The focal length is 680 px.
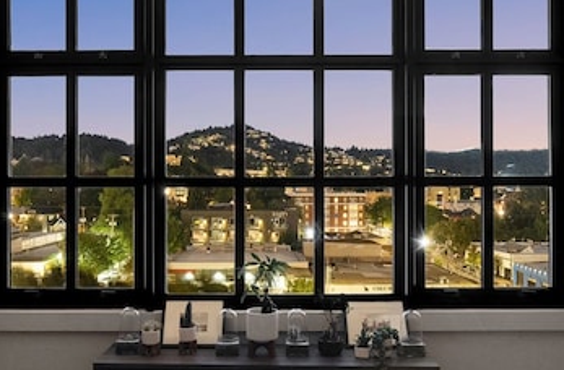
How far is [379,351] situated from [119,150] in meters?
2.04

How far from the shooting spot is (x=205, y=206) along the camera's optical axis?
14.3 feet

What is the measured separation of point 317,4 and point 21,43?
190cm

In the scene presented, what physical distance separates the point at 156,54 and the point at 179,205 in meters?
0.97

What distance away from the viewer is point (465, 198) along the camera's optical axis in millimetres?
4376

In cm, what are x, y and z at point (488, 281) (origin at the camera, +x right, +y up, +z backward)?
(131, -61, -435)

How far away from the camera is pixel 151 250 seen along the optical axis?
4329 millimetres

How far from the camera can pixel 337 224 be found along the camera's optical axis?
4.38m

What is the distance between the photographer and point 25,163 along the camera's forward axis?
4.37 meters

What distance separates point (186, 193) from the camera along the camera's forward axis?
436 centimetres

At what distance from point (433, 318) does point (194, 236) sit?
5.16 feet

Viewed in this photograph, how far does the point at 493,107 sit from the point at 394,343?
1663mm

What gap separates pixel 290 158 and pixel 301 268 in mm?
708

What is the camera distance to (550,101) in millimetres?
4376

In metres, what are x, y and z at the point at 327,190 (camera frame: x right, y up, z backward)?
(0.29, -0.04, -4.37)

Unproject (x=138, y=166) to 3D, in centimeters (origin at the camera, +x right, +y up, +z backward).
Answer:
(-91, 12, -433)

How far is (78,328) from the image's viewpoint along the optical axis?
4168 millimetres

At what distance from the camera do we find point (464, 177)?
436 cm
